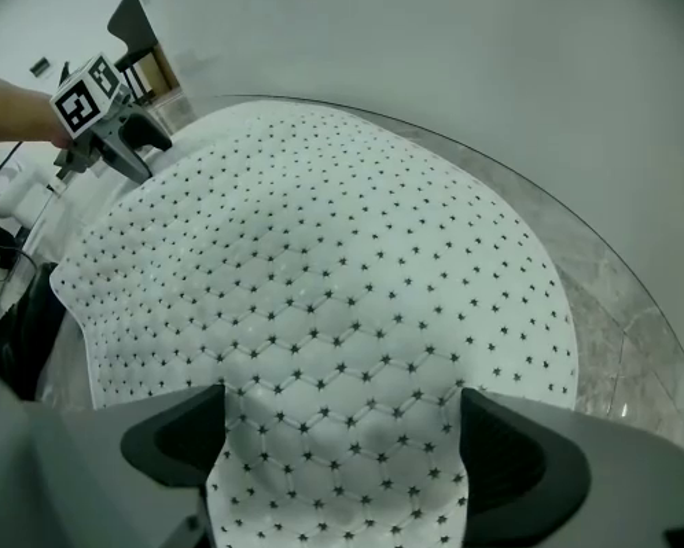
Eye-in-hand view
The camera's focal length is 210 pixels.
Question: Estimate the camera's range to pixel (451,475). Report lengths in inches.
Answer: 3.3 in

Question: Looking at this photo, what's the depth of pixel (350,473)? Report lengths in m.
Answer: 0.071 m

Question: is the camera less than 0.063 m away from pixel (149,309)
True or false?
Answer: false

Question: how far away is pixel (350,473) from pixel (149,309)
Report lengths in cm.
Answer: 17.6 cm

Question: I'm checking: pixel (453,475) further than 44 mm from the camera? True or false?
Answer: true

